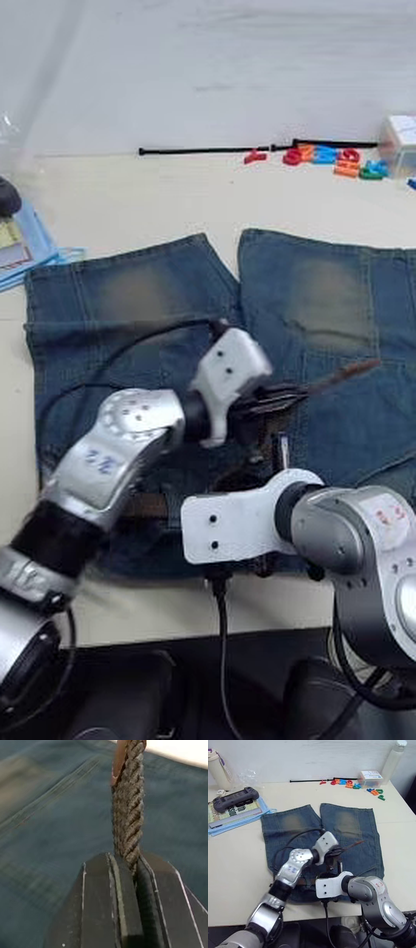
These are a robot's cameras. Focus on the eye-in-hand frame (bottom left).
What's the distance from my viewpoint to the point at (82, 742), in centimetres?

29.6

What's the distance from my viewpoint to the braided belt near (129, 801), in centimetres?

9.5

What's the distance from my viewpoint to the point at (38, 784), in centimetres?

24.7

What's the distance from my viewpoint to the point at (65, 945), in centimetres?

6.0

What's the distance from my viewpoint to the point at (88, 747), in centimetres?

29.0

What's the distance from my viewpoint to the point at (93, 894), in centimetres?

6.9

